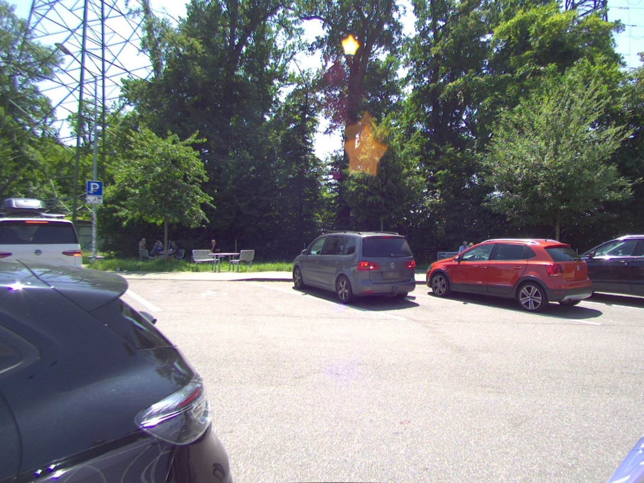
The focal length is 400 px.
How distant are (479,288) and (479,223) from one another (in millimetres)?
15506

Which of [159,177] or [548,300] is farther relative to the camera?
[159,177]

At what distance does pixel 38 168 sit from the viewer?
174ft

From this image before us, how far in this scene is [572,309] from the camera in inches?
321

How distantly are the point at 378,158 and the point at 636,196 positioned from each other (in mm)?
12698

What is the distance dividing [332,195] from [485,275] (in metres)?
21.4

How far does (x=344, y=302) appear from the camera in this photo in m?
9.02

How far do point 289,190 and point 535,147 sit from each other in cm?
1631

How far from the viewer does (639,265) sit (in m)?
8.87

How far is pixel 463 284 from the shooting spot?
9.62 m

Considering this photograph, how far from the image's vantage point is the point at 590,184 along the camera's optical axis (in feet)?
50.4

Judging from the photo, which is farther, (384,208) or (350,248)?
(384,208)

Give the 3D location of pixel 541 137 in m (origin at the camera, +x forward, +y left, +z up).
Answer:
(16.84, -9.48, 4.29)

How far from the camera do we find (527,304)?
8.23m

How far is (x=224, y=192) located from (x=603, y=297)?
72.3 feet

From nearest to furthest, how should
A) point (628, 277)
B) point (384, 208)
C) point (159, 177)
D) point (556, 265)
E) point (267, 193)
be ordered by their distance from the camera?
point (556, 265) → point (628, 277) → point (384, 208) → point (159, 177) → point (267, 193)

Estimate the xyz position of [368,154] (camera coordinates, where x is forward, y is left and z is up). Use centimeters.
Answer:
(1800, -213, 381)

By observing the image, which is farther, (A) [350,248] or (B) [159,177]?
(B) [159,177]

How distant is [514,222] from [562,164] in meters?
3.72

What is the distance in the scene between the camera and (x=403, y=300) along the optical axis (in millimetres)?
9476

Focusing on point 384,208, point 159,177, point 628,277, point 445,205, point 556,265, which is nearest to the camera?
point 556,265

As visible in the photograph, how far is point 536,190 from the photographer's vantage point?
1727 cm

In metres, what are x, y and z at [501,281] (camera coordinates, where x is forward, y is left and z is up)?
(8.74, -3.99, -0.85)
